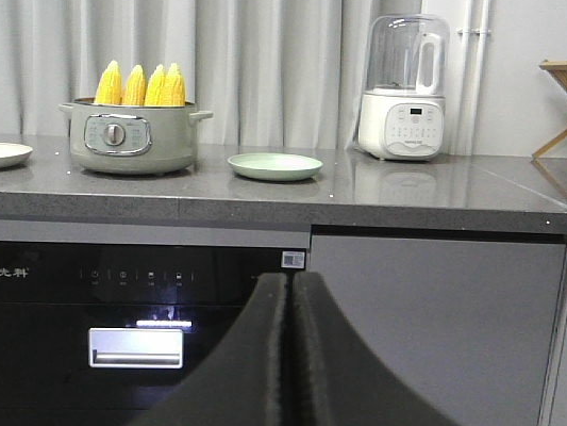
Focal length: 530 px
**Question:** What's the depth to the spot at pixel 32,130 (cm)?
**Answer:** 147.9 centimetres

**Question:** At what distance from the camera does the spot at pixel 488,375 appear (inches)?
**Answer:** 39.4 inches

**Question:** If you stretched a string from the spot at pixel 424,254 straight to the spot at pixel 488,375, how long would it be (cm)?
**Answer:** 27.6 centimetres

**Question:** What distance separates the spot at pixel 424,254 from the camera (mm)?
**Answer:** 930 millimetres

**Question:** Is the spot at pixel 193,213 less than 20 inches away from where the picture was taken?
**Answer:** no

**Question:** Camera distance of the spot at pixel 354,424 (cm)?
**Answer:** 6.5 centimetres

